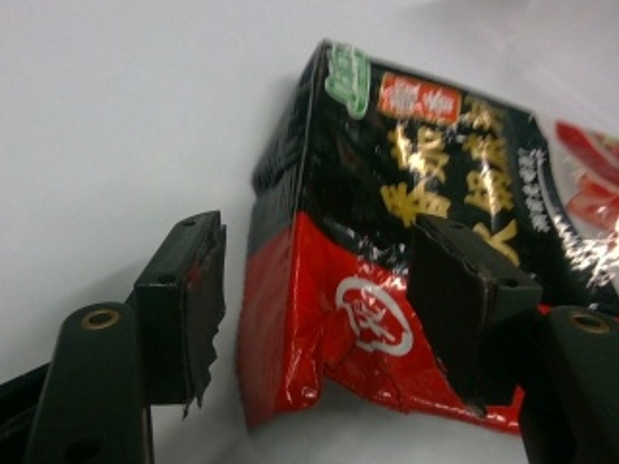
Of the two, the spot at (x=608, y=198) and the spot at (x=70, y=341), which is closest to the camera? the spot at (x=70, y=341)
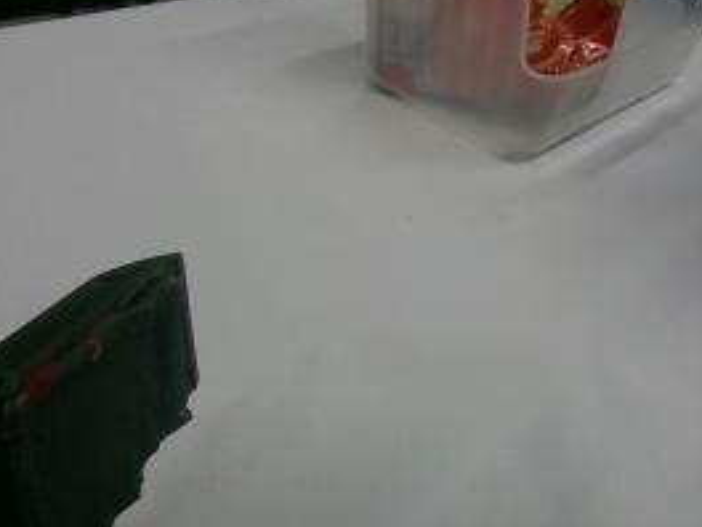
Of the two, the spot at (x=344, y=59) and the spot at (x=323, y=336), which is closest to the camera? the spot at (x=323, y=336)
